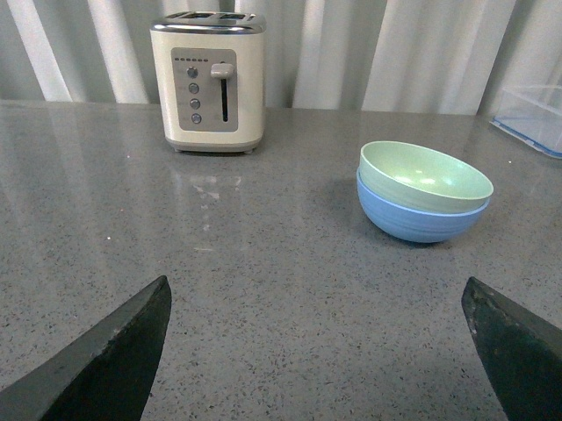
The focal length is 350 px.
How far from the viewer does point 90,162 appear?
1.668 ft

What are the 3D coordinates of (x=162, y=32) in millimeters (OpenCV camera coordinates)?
(-150, -233, 442)

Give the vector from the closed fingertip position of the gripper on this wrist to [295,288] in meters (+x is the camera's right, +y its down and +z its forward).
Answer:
(0.004, 0.043, 0.205)

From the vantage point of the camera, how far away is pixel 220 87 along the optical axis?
47.2 cm

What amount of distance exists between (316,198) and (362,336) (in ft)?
0.684

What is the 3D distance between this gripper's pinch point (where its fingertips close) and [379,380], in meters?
0.172

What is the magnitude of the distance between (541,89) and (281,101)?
0.550 metres

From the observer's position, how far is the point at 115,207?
1.342 ft

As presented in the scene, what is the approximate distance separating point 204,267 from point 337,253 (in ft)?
0.430

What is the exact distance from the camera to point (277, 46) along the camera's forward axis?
2.347 feet

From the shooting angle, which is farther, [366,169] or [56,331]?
[366,169]

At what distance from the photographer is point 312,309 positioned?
28.8 cm

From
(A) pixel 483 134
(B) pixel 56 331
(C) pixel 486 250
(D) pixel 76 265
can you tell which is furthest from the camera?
(A) pixel 483 134

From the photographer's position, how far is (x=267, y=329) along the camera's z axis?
0.269 metres

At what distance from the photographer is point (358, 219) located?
0.404 meters

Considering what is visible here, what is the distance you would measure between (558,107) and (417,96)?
0.957ft

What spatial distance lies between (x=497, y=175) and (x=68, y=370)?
59.7 centimetres

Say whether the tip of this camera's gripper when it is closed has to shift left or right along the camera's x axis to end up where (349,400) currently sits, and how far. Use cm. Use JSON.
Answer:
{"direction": "right", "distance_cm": 3.5}

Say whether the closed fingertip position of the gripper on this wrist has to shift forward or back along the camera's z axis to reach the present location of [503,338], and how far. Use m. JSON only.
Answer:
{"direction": "back", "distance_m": 0.018}

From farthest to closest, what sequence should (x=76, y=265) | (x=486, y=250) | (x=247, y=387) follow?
1. (x=486, y=250)
2. (x=76, y=265)
3. (x=247, y=387)

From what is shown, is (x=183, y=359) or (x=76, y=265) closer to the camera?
(x=183, y=359)

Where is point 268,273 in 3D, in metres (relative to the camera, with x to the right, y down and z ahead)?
(-0.011, 0.053, 0.323)

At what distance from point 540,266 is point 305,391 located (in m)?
0.277

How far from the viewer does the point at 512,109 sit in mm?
717

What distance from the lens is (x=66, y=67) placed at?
0.731m

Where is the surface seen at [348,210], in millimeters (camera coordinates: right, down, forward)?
(80, -6, 418)

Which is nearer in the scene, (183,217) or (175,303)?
(175,303)
